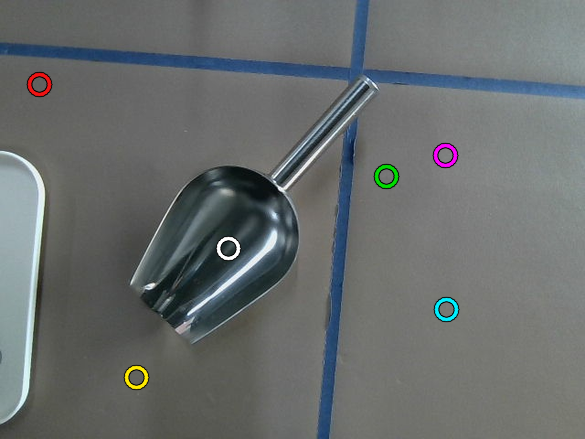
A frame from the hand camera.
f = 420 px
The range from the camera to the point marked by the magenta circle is 33.7 cm.
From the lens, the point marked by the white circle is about 31.7 cm away.
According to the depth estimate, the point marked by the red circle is 34.7 cm from the camera.
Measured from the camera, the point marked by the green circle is 33.9 cm away.
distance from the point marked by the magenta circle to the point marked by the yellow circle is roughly 30.8 cm
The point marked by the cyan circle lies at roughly 33.8 cm from the camera.
